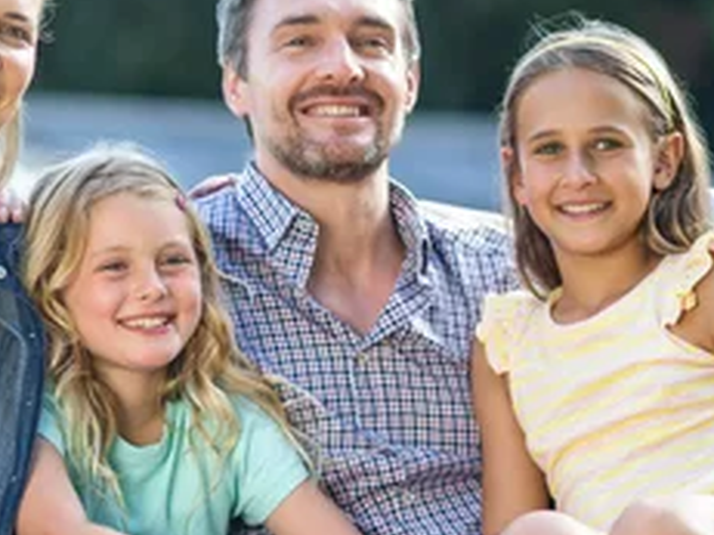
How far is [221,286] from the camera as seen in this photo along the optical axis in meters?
4.90

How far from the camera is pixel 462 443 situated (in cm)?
500

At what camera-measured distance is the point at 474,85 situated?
727 inches

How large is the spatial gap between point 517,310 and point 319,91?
0.62 m

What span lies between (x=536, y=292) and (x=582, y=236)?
0.24 metres

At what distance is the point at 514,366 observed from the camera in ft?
15.5

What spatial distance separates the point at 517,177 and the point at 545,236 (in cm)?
13

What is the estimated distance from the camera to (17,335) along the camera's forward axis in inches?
175

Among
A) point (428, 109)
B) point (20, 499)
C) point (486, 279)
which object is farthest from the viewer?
point (428, 109)

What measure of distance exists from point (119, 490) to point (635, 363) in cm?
94

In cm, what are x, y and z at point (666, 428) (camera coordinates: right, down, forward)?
(54, 28, 453)

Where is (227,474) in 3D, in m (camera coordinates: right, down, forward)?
(-0.23, 0.37, 4.64)

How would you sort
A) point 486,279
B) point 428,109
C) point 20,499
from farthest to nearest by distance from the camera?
point 428,109, point 486,279, point 20,499

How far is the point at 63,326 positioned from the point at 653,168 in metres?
1.10

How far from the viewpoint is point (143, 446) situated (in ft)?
15.2

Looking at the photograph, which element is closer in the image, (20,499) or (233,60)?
(20,499)

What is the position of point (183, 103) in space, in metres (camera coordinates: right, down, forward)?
(-1.25, -1.18, 18.59)

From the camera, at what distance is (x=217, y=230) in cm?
509

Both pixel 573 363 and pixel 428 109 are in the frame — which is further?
pixel 428 109

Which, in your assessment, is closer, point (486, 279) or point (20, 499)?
point (20, 499)

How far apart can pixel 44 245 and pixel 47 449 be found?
379 millimetres

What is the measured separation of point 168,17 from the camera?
18642mm

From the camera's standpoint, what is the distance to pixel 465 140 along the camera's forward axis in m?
15.9
